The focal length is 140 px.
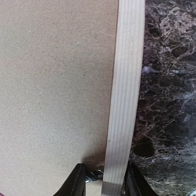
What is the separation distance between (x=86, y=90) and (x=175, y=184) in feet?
0.356

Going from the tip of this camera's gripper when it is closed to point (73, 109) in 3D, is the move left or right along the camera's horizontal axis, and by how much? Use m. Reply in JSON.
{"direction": "left", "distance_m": 0.022}

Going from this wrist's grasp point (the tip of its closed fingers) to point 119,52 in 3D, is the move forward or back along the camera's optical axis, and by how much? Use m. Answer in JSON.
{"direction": "back", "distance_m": 0.020}

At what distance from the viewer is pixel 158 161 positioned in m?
0.092

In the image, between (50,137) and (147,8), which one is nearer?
(147,8)

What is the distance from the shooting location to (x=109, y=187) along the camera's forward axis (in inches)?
3.45

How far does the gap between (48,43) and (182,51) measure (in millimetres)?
91

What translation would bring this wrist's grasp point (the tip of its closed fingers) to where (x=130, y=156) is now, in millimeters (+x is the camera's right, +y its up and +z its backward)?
(19, 8, -4)

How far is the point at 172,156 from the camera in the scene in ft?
0.290

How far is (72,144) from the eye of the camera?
0.098 m

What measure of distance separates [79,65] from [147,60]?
1.72 inches

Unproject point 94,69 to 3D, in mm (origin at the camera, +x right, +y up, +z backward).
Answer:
(-2, 18, -86)

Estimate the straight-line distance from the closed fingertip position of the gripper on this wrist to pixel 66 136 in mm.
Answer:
37

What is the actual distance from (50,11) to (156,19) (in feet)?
0.248

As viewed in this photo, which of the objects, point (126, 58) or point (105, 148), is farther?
point (105, 148)

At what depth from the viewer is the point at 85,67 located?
0.287ft

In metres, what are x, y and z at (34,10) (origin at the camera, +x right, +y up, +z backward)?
(-0.052, 0.070, -0.089)

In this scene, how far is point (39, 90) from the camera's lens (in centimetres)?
9.7

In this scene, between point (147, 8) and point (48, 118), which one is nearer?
point (147, 8)

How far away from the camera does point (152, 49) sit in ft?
0.264

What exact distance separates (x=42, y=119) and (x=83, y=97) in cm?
3.8

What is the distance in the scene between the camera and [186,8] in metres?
0.068

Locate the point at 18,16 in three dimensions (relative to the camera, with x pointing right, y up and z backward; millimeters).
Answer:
(-69, 69, -93)

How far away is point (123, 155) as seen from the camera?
0.266 ft
